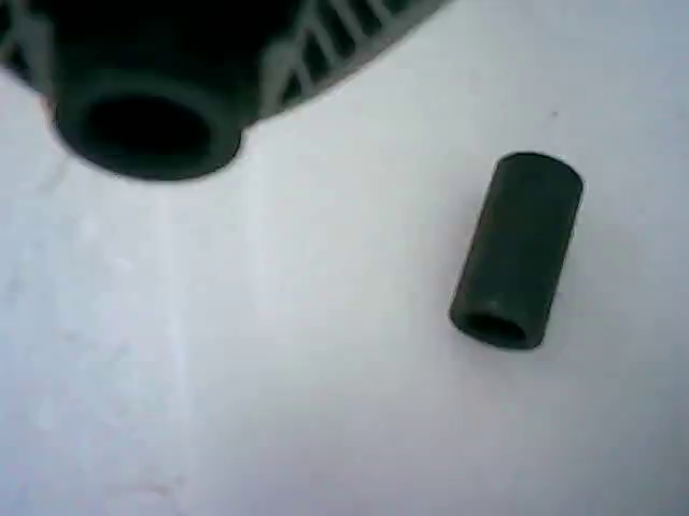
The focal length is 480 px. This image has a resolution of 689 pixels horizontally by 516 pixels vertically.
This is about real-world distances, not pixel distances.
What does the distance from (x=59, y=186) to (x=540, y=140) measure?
10.39 inches

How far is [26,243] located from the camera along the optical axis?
0.240 meters

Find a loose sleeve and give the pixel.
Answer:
(518, 248)

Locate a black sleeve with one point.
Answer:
(145, 130)

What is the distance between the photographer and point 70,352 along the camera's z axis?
0.785 feet

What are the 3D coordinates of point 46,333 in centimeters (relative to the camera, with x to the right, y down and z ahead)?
(-15.1, 3.7, 23.8)

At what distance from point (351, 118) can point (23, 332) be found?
199mm

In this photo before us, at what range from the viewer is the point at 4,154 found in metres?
0.241

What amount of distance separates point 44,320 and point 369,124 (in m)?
0.195

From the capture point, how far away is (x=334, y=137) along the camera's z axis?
0.270 m

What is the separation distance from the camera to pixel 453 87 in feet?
0.928

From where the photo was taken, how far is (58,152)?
0.245 m

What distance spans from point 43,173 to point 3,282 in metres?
0.057

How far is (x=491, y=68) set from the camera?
288 mm

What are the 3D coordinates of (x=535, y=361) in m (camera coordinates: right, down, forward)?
(0.102, 0.059, 0.276)

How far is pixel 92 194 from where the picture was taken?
24.6 cm
